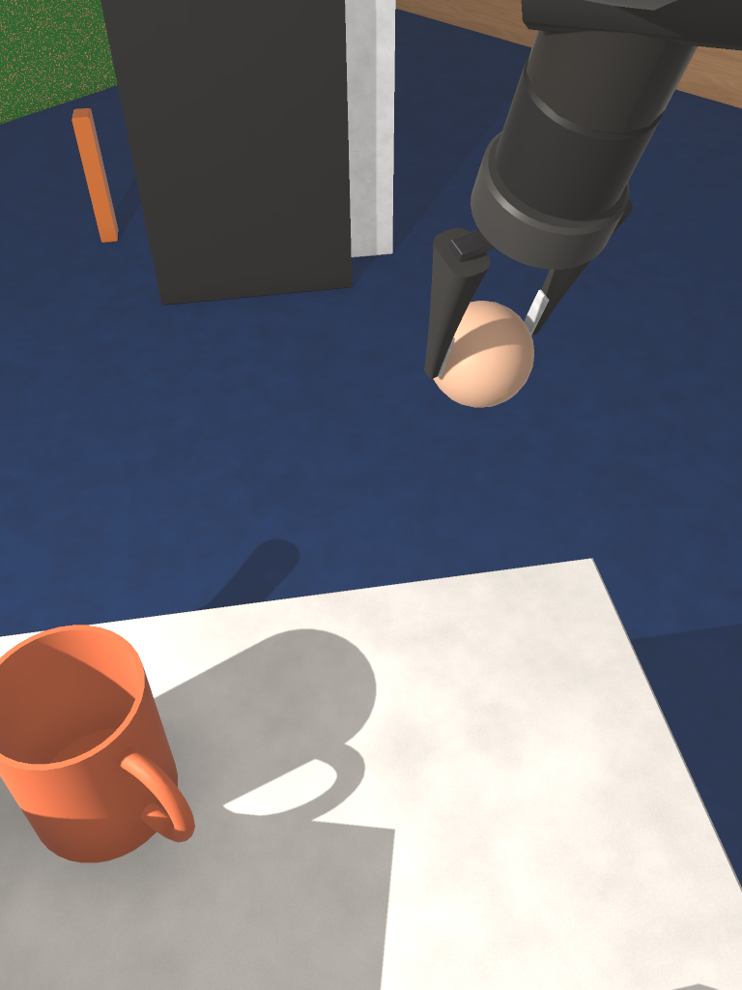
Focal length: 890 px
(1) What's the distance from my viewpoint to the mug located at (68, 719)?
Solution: The mug located at (68, 719) sits about 50 cm away.
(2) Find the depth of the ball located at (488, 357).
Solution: Roughly 53 cm.
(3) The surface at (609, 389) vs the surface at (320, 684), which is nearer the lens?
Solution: The surface at (320, 684), by the look of it.
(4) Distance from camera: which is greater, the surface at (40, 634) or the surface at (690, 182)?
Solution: the surface at (690, 182)
